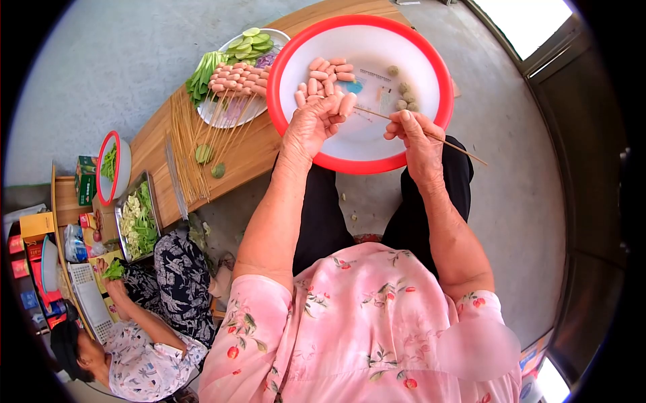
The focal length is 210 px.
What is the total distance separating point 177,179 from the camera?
59.4cm

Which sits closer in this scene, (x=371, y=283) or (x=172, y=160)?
(x=371, y=283)

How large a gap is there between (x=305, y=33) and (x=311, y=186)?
0.352 m

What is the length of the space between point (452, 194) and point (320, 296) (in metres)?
0.270

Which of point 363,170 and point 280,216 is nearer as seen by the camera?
point 280,216

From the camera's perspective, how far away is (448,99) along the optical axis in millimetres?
298

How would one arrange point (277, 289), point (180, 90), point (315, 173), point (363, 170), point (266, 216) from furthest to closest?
1. point (180, 90)
2. point (315, 173)
3. point (363, 170)
4. point (266, 216)
5. point (277, 289)

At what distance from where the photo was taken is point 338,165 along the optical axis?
0.349 metres

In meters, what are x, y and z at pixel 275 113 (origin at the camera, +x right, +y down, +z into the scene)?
(-0.086, -0.174, 0.382)

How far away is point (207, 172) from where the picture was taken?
1.831 feet

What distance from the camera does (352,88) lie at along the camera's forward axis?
455 mm

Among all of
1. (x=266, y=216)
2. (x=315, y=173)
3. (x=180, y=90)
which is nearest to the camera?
(x=266, y=216)

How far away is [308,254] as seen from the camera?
0.387 meters

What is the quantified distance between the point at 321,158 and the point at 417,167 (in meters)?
0.162

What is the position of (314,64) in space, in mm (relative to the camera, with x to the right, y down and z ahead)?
(-10, -335, 427)

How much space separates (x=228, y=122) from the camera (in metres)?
0.506

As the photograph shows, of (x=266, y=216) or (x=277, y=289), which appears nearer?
(x=277, y=289)

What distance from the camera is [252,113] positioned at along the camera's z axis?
0.500 metres

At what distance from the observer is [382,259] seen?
350 mm

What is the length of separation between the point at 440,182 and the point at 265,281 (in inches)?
11.15

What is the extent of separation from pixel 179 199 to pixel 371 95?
677 millimetres

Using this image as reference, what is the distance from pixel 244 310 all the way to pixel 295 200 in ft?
0.575

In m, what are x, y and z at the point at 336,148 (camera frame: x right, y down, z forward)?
(0.041, -0.123, 0.477)
